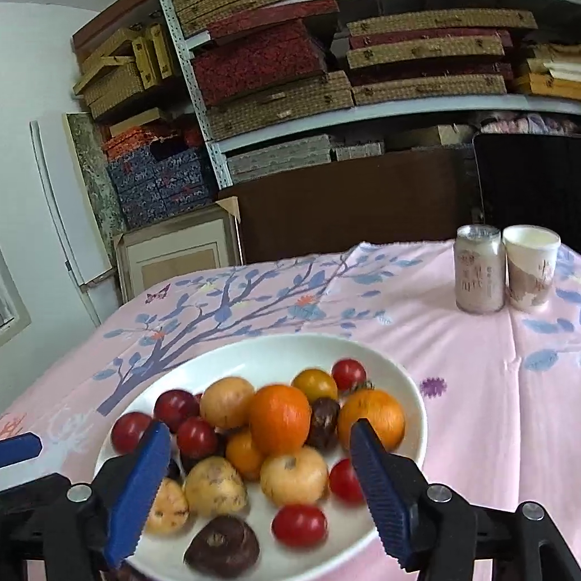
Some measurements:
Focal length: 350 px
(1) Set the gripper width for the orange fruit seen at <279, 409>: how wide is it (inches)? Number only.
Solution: 1.5
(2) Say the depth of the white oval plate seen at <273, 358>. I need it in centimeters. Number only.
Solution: 34.5
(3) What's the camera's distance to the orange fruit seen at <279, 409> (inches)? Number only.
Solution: 7.9
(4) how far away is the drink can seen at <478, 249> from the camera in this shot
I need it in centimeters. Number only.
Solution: 31.1
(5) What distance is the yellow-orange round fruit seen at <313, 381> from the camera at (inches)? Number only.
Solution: 10.5
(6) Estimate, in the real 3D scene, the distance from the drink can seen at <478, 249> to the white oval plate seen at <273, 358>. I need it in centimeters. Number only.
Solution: 25.3
